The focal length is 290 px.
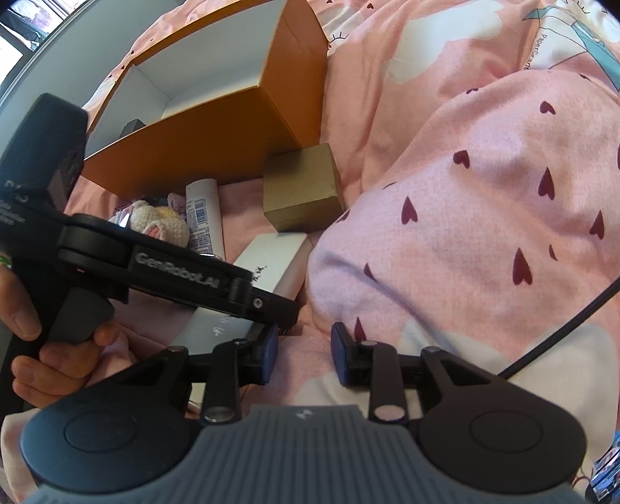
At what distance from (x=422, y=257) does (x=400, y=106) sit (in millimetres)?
142

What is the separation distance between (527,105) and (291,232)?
20.1 centimetres

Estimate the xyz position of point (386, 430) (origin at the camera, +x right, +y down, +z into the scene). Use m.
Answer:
(0.017, 0.035, 0.051)

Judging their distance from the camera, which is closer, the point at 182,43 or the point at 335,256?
the point at 335,256

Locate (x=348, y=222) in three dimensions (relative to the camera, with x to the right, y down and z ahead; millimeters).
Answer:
(26, -23, 174)

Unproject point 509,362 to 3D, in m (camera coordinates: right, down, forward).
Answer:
(0.082, 0.041, 0.090)

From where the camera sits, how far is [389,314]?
13.1 cm

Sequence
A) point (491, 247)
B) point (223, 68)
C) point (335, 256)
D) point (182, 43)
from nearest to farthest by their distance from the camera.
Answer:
1. point (491, 247)
2. point (335, 256)
3. point (182, 43)
4. point (223, 68)

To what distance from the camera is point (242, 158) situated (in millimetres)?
253

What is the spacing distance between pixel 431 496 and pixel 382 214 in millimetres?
136

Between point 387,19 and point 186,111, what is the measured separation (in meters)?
0.277

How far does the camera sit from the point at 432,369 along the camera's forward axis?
0.074 metres

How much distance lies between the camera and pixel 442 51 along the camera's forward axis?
158 millimetres

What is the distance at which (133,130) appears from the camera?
0.306 metres

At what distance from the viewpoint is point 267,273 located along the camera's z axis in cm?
20.4

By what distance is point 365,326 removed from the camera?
0.137m

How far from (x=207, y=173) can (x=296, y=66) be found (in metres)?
0.141

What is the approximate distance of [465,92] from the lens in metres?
0.145

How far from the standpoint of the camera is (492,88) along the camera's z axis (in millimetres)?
129

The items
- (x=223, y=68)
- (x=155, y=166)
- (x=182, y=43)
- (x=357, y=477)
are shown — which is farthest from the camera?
(x=223, y=68)

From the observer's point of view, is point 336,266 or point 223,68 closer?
point 336,266

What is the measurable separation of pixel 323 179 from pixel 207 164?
12.6cm

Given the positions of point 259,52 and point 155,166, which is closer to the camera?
point 155,166
